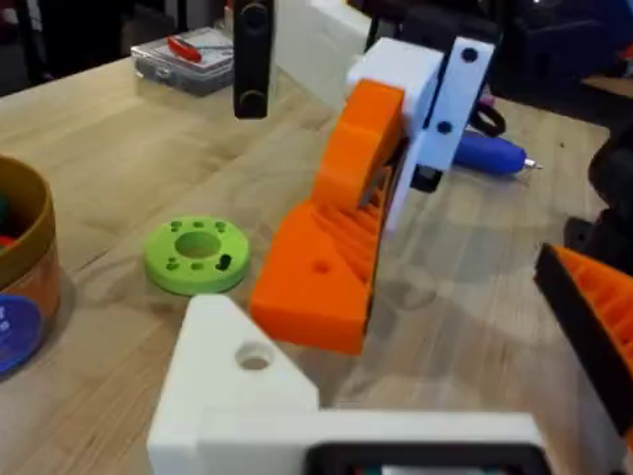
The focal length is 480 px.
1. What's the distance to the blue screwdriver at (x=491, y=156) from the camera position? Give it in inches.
24.3 in.
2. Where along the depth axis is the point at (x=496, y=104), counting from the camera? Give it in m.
0.866 m.
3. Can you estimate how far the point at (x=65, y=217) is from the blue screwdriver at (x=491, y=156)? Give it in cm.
49.5 cm.
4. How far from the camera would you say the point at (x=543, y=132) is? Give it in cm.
78.9 cm.
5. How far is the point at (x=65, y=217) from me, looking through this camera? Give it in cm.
43.9 cm.
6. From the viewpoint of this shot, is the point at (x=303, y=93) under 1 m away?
Yes.
